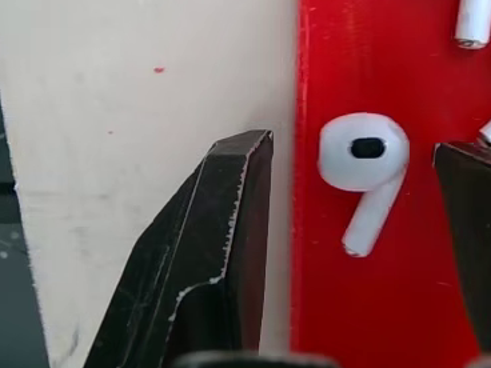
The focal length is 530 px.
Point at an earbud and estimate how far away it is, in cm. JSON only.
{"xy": [364, 148], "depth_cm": 9.9}
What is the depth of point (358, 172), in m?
0.10
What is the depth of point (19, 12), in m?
0.11
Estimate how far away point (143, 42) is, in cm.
11.0
